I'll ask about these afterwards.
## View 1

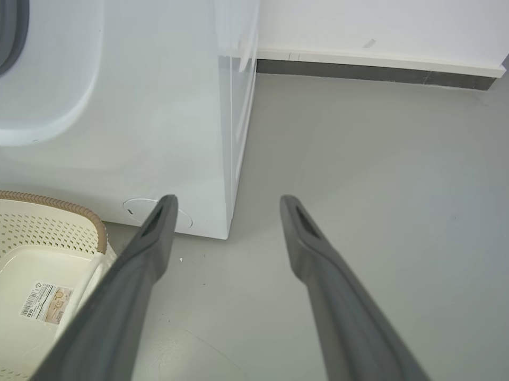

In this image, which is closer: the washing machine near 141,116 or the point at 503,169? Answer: the washing machine near 141,116
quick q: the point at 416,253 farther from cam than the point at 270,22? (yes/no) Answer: no
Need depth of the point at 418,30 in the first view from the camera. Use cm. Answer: 68.8 cm
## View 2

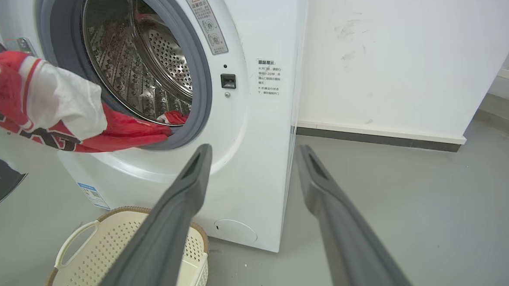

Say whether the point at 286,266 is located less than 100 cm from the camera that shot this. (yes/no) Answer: yes
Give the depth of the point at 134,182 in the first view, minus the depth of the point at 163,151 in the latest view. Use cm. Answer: -12.3 cm
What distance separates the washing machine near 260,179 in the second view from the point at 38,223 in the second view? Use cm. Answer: 81.1 cm
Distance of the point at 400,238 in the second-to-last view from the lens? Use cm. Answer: 51.7 cm
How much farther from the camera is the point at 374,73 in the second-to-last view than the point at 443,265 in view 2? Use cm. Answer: 25.1 cm
